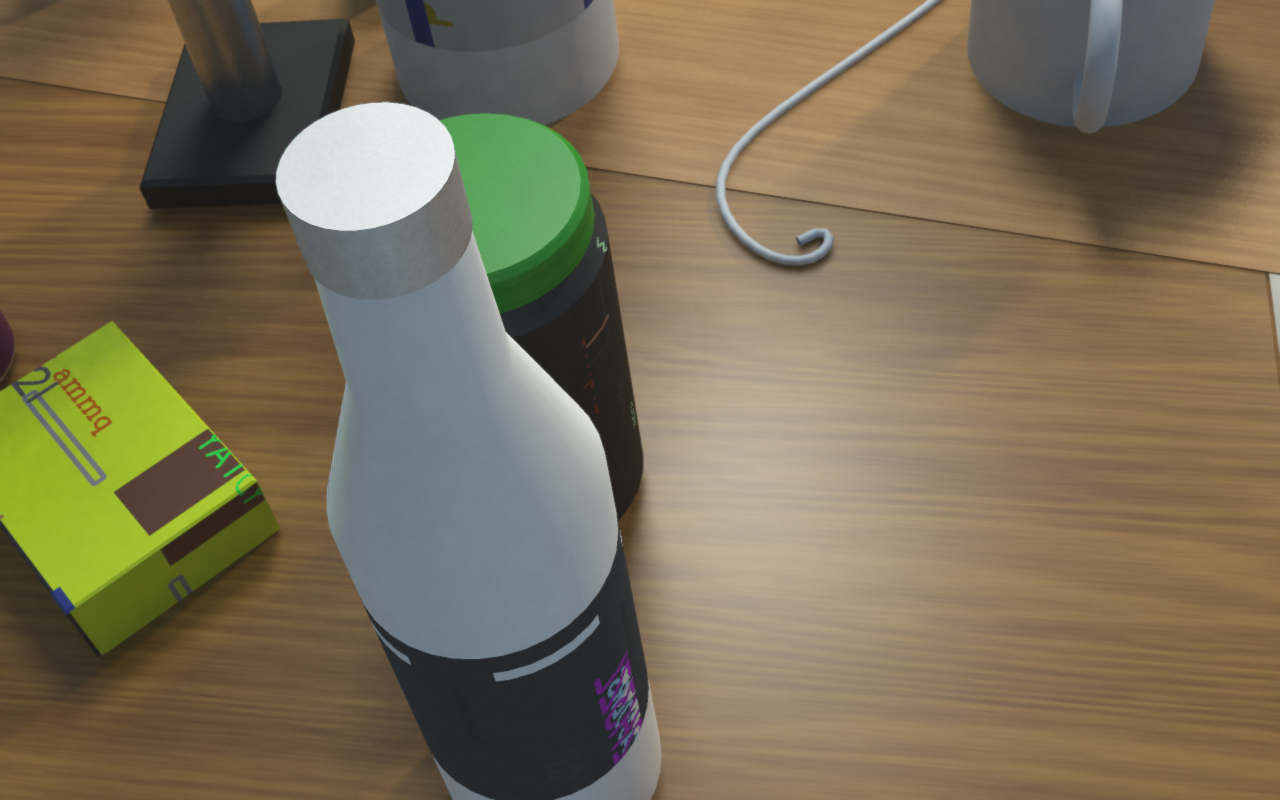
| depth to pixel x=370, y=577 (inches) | 12.8 |
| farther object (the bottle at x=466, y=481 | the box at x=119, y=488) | box |
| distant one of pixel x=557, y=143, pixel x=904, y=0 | pixel x=904, y=0 |
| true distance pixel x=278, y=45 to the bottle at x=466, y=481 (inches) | 14.6 |
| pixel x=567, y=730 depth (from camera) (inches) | 14.8 |
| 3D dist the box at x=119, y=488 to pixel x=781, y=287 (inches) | 8.8 |
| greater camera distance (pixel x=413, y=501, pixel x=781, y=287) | pixel x=781, y=287 |
